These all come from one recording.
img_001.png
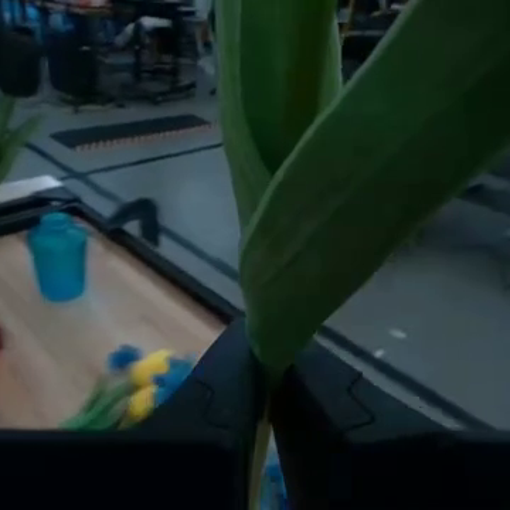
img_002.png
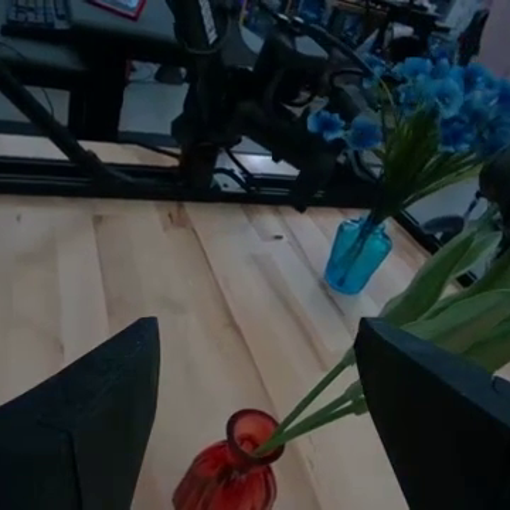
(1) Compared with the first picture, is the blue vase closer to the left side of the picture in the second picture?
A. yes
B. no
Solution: B
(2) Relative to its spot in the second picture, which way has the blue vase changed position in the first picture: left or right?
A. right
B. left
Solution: B
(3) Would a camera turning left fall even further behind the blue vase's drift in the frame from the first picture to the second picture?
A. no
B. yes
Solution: B
